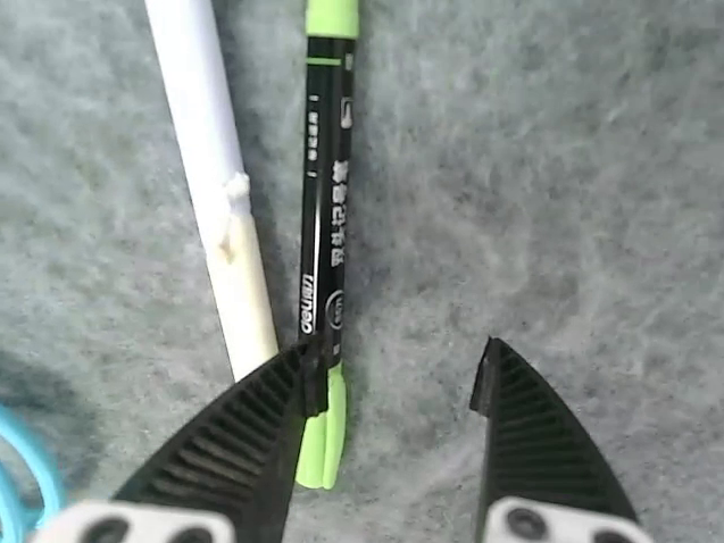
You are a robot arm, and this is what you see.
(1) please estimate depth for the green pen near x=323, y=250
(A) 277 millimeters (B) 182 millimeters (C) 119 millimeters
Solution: C
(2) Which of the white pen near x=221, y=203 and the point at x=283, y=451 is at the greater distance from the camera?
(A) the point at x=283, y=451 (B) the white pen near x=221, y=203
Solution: B
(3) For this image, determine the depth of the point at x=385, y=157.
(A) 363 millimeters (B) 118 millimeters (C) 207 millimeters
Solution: B
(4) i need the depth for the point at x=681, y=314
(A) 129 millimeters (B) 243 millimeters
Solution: A
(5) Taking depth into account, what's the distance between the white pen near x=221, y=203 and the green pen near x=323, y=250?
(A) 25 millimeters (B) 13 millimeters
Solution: A
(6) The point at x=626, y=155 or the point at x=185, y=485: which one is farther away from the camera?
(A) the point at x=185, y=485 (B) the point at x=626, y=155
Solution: B
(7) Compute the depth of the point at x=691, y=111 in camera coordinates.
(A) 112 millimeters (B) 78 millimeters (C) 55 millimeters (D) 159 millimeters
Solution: A
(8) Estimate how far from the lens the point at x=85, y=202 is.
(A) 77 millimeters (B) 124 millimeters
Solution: B
